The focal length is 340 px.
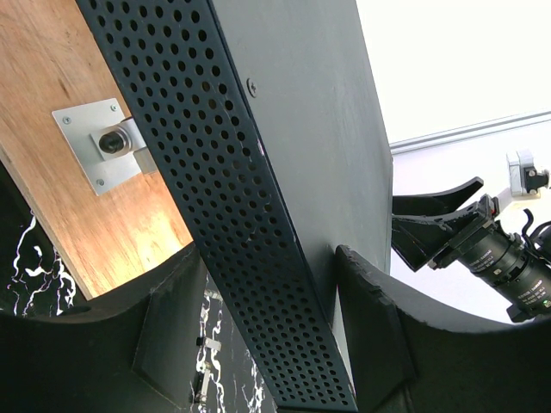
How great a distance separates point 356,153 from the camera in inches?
9.71

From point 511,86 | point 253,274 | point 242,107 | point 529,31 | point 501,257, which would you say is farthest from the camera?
point 511,86

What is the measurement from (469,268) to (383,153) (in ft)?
0.553

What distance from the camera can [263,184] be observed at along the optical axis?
10.7 cm

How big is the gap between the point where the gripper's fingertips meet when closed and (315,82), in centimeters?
9.0

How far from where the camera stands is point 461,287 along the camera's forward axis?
83.4 cm

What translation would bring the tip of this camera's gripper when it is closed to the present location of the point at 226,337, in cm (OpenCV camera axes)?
(-8.8, 21.1, 45.1)

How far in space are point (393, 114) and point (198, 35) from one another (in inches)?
36.94

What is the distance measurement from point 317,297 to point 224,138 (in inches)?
2.60

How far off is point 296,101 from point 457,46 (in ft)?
2.892

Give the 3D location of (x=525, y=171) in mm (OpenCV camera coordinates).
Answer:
(249, -38, 333)

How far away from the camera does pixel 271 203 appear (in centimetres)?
10.9

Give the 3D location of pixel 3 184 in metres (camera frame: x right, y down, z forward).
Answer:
(-0.258, -0.024, 0.313)

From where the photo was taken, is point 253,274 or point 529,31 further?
point 529,31

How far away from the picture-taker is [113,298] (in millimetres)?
83

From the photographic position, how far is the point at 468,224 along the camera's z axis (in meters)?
0.353

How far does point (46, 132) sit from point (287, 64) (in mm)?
323

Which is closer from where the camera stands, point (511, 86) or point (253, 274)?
point (253, 274)

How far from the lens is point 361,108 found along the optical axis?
0.981ft

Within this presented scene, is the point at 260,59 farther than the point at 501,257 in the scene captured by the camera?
No

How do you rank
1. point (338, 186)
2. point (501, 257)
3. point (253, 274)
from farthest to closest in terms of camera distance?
point (501, 257), point (338, 186), point (253, 274)

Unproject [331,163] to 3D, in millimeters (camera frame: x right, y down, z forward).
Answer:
(28, -24, 174)

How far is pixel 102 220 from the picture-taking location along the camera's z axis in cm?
39.0

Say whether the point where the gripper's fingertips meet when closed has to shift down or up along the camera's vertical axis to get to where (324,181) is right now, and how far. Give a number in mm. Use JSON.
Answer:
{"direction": "up", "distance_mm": 32}

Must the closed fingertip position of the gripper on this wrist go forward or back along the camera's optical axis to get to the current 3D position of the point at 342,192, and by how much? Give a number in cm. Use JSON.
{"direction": "forward", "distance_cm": 3.6}

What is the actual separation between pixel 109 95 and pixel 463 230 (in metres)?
0.457

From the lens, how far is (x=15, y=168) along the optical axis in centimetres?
31.3
